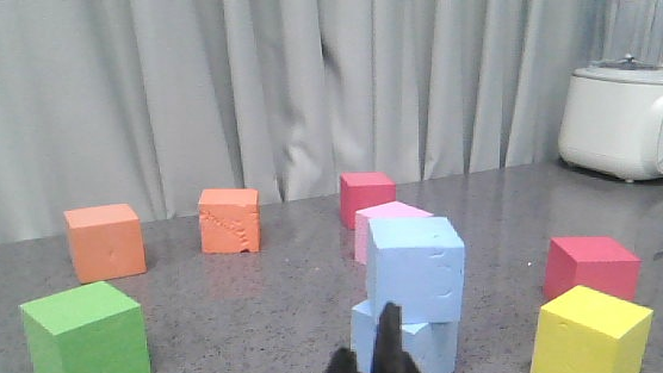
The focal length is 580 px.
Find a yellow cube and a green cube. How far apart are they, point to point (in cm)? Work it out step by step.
Yellow cube: pixel (593, 333), depth ~ 41.1 cm
Green cube: pixel (86, 330), depth ~ 39.6 cm
Gap across the image ~ 34.7 cm
Depth gap = 41.1 - 39.6 = 1.5 cm
Total distance = sqrt(gap across the image**2 + depth gap**2) = sqrt(34.7**2 + 1.5**2) = 34.7 cm
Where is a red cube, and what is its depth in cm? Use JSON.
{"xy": [598, 262], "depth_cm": 52.5}
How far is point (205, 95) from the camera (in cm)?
73.8
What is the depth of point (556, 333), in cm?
43.3
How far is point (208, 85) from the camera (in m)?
0.736
